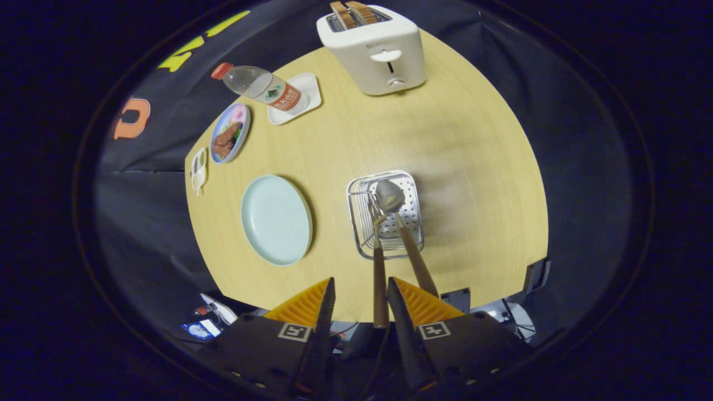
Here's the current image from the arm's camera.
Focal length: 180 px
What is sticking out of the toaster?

slices of bread

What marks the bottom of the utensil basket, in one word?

holes

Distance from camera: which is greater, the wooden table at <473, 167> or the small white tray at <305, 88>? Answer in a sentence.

Ranking the wooden table at <473, 167> and the small white tray at <305, 88> by depth, the farther comes out as the small white tray.

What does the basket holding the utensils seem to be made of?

metal

